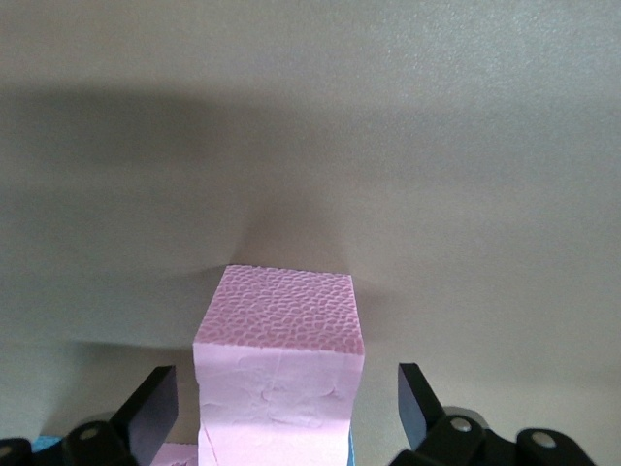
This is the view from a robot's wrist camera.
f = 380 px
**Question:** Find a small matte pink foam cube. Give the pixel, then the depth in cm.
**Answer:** (279, 373), 13.0 cm

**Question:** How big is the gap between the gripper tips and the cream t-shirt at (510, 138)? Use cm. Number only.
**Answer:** Cream t-shirt not visible

